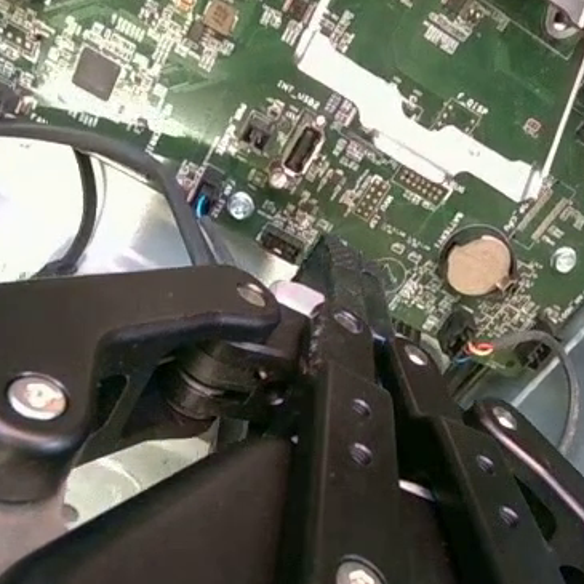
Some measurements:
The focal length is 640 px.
How wide does the hand have to open to take the chip at pixel (96, 74)? Reply in plain English.
The estimated width of the chip at pixel (96, 74) is 1.1 centimetres.

